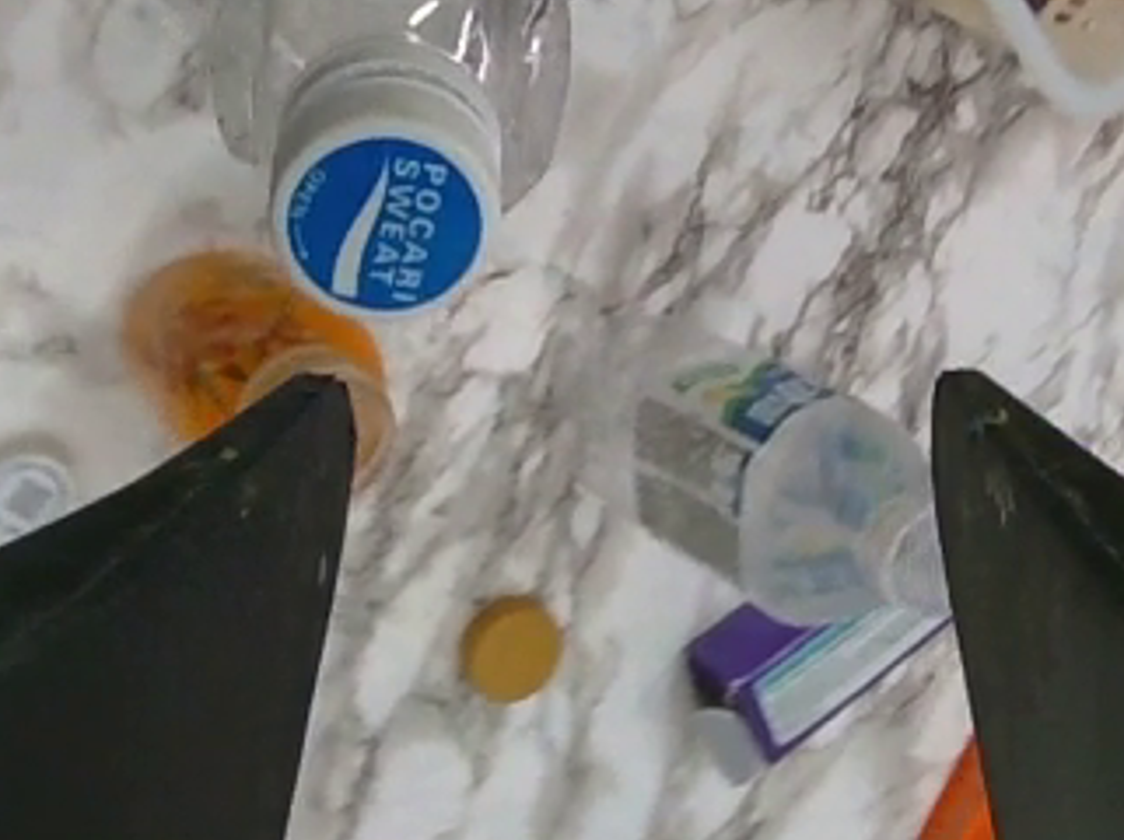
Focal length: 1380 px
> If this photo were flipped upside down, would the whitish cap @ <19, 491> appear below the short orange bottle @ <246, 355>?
no
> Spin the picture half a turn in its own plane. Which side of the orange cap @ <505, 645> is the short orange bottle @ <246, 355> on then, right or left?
right
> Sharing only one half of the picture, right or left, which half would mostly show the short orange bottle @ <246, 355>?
left
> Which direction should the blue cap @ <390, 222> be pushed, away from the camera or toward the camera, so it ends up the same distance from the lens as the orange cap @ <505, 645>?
away from the camera
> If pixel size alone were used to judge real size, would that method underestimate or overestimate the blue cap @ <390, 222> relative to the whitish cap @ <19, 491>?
overestimate
